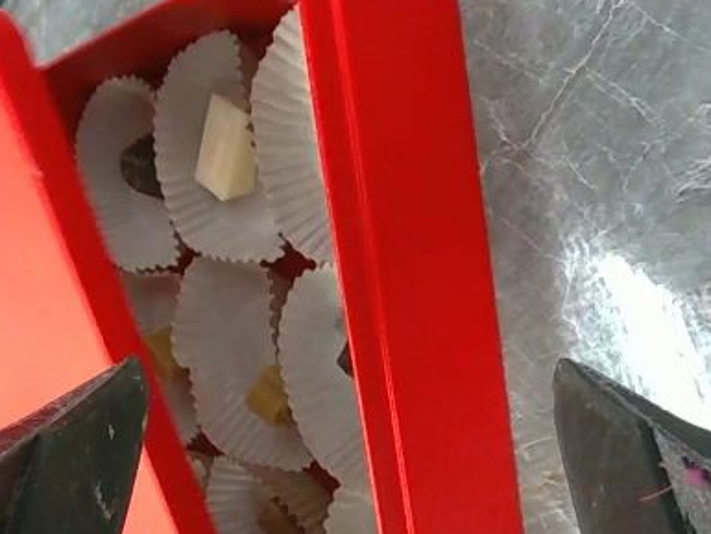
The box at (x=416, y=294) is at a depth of 0.20 m.
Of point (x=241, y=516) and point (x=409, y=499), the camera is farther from point (x=241, y=516).
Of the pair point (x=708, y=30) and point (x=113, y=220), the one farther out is point (x=113, y=220).
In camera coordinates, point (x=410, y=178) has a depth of 0.20 m.
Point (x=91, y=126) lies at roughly 0.31 m from the camera.
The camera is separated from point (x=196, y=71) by 0.27 m.
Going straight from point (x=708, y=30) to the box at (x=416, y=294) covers 0.10 m.
